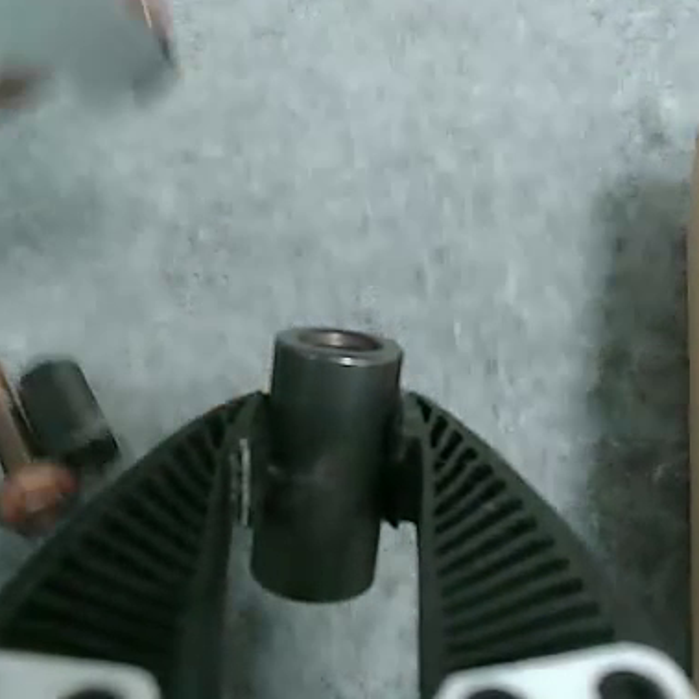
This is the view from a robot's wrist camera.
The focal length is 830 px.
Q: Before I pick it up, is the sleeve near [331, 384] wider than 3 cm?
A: No
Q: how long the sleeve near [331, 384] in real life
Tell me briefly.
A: Physically, the sleeve near [331, 384] is about 4 cm in length.
